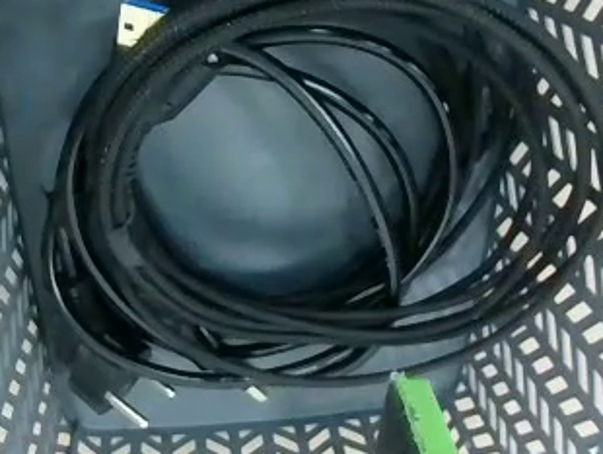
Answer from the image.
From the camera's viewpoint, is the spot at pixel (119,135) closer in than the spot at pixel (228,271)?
Yes.
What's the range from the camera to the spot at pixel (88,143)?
Approx. 22.5 cm.
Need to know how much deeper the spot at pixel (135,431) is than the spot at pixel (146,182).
Approx. 6.2 cm.
